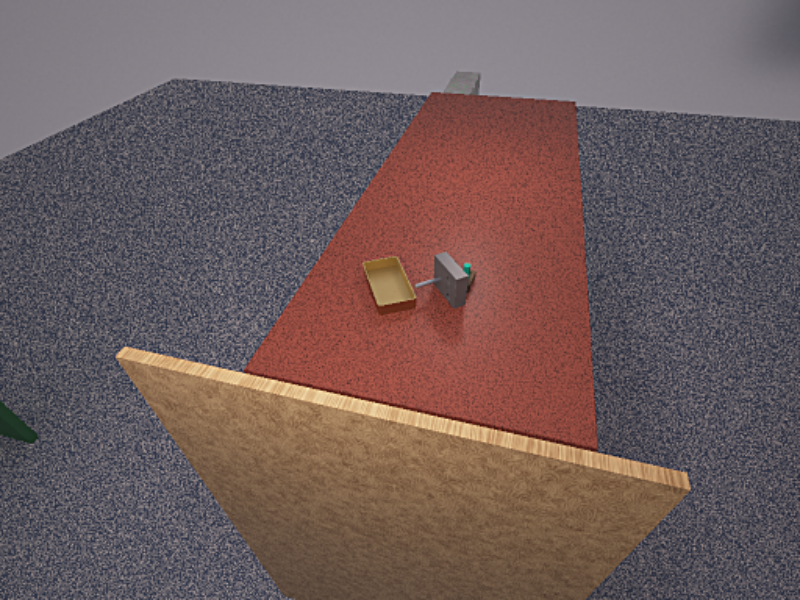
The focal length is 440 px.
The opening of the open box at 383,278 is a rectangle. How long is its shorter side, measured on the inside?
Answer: 9cm.
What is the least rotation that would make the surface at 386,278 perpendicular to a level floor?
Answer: 90 deg.
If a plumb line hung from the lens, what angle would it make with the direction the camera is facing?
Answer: 48 deg.
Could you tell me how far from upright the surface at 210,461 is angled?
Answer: 0 deg.
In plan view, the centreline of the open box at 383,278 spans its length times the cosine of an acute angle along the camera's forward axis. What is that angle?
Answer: 15 deg.
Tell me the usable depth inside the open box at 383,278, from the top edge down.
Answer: 3cm.
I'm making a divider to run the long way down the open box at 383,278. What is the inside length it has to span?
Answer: 18cm.
